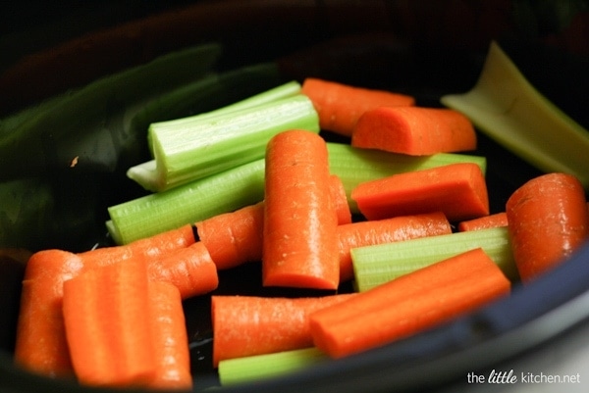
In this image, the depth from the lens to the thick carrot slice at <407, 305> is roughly 35.8 cm.
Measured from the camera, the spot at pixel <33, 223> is 43.1 cm away.
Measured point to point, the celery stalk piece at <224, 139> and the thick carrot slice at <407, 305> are 13.0 cm apart.
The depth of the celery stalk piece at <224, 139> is 45.1 cm.
